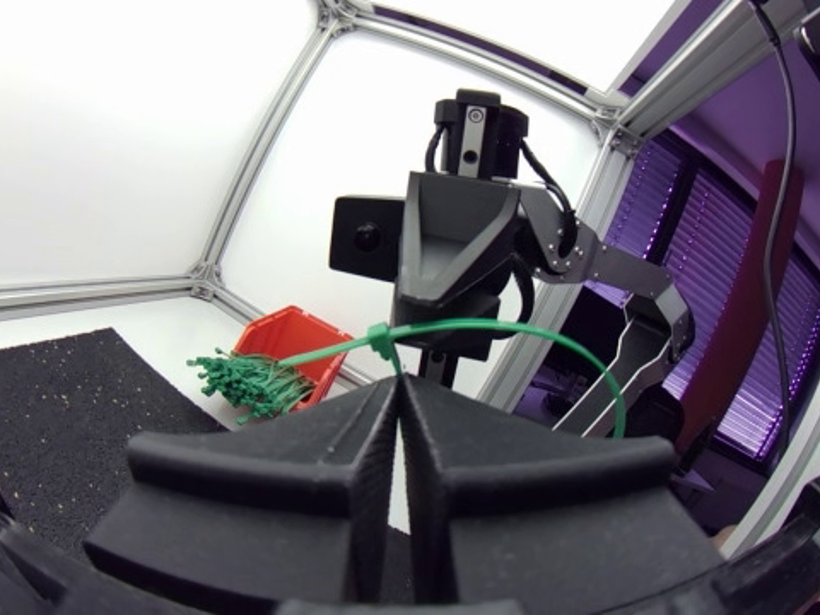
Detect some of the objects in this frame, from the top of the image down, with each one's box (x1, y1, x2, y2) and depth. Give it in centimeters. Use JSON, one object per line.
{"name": "red plastic bin", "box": [234, 306, 352, 410], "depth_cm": 72.2}
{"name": "black foam mat", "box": [381, 526, 415, 605], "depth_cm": 36.2}

